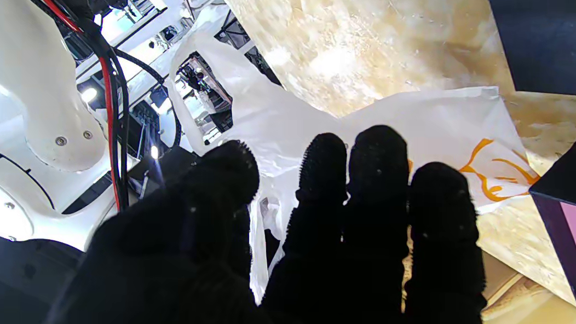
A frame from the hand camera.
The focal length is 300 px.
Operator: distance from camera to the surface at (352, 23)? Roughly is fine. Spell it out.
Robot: thirty-six centimetres
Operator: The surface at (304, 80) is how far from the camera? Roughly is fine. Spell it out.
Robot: sixty-five centimetres
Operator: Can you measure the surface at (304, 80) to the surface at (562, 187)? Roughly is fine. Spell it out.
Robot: fifty-two centimetres
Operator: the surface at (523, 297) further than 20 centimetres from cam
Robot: yes
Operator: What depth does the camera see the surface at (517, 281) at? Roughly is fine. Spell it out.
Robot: forty-seven centimetres
